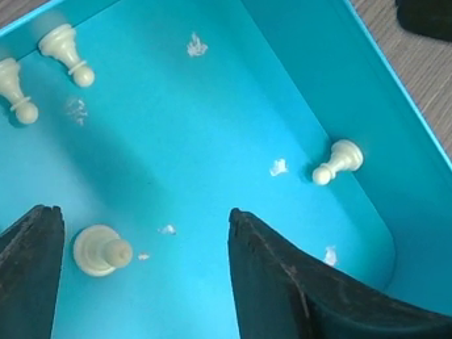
**Question:** Scanning the photo from top to bottom, do you reach the small pawn at (346, 155) after the white pawn at (57, 44)?
**Answer:** Yes

**Question:** If the white pawn at (57, 44) tows the small pawn at (346, 155) behind it, which way is the pair heading in the image, left or right?
**Answer:** Left

**Question:** For a person standing opposite the camera and facing it, which side of the white pawn at (57, 44) is the small pawn at (346, 155) on from their point of view, left or right?
**Answer:** Left

